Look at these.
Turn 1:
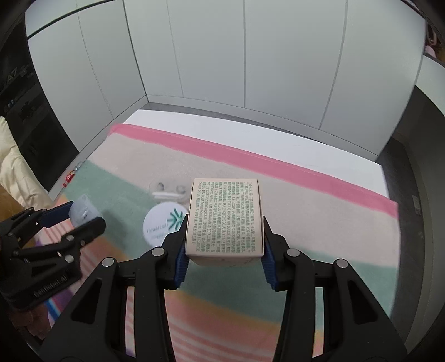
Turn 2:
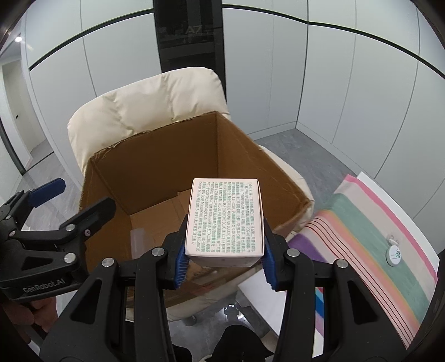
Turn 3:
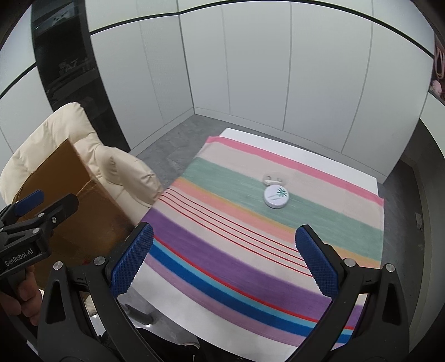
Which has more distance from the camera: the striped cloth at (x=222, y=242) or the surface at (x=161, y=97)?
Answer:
The surface at (x=161, y=97)
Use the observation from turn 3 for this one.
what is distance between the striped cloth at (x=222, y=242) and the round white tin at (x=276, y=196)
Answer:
149 millimetres
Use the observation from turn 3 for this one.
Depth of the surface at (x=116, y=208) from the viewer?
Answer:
291 millimetres
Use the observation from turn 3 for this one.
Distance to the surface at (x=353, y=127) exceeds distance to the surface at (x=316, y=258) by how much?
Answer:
739 millimetres
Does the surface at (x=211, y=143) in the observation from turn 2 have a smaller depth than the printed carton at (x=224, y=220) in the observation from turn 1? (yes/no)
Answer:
No
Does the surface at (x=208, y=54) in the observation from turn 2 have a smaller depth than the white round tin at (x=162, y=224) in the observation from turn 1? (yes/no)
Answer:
No
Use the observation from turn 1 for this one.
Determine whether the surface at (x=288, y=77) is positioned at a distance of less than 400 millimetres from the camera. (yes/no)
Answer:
No
